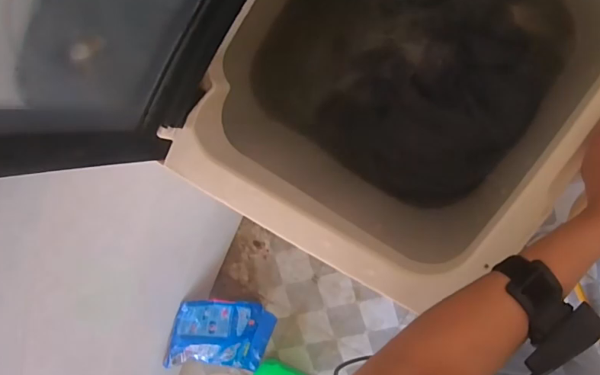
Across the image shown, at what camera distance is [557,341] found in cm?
30.3

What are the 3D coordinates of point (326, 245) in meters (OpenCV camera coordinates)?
(0.025, 0.054, 0.439)

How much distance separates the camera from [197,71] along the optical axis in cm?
44.8

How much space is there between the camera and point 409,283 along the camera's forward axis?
1.392 feet

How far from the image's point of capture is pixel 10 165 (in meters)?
0.42

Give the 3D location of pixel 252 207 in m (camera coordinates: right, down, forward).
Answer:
(-0.045, 0.018, 0.448)

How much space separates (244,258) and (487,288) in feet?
3.83

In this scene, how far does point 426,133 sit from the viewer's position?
2.384ft

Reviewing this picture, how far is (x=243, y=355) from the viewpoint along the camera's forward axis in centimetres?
147.7

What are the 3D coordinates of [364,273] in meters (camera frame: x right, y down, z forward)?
(0.061, 0.082, 0.438)

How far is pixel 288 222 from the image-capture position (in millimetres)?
443

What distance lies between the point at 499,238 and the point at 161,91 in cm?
35.0

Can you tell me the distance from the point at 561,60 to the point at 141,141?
63.3 cm

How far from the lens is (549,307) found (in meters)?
0.31

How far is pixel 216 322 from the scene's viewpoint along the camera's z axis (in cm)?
133.8

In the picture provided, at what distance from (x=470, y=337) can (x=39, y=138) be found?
0.43 m
